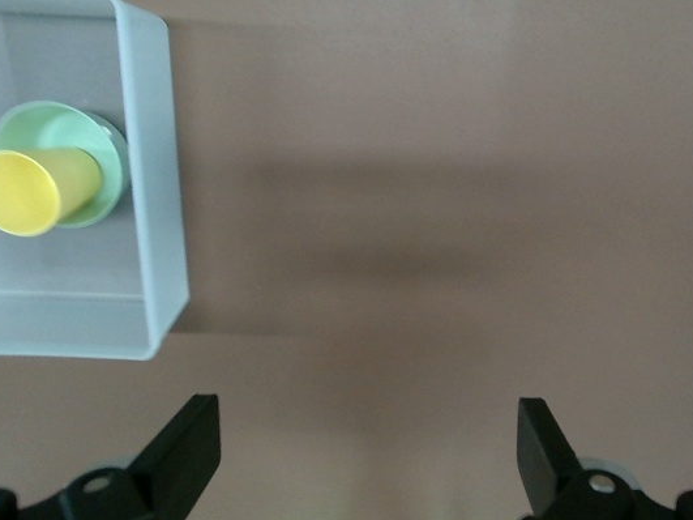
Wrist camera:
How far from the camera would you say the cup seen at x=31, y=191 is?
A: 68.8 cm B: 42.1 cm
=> B
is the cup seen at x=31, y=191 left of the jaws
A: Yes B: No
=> A
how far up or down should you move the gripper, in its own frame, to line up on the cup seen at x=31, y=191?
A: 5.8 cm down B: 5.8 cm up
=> B
